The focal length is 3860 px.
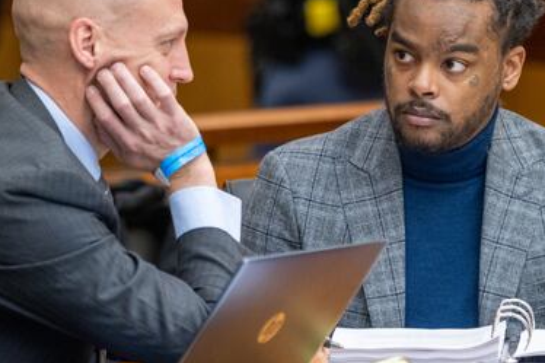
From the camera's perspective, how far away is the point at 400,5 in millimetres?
6224

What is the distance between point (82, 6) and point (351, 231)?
840 mm

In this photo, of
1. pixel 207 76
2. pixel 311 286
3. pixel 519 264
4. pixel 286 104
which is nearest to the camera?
pixel 311 286

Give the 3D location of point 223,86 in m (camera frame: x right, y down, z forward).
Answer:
(-0.22, -0.44, 17.75)

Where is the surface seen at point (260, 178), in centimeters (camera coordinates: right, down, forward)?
(-2, 0, 650)

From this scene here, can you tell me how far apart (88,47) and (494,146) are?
100 centimetres

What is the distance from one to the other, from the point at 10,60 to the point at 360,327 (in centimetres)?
1356

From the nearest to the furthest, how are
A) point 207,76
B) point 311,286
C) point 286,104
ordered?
point 311,286 → point 286,104 → point 207,76

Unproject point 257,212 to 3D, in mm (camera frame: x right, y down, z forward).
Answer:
(-26, 51, 6450)

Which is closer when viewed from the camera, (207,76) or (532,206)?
(532,206)

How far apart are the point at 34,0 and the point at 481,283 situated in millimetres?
944

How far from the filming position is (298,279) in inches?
197

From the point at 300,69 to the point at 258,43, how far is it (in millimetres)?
160

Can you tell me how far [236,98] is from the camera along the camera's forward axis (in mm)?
17638

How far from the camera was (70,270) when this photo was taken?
5251mm

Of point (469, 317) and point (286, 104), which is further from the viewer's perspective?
point (286, 104)

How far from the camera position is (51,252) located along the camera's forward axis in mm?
5278

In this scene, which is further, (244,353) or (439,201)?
(439,201)

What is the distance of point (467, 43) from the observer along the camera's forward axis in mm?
6135

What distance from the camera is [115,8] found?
563cm

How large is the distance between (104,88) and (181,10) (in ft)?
0.56

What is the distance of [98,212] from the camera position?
5.43 m

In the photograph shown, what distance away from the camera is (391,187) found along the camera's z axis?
636 cm
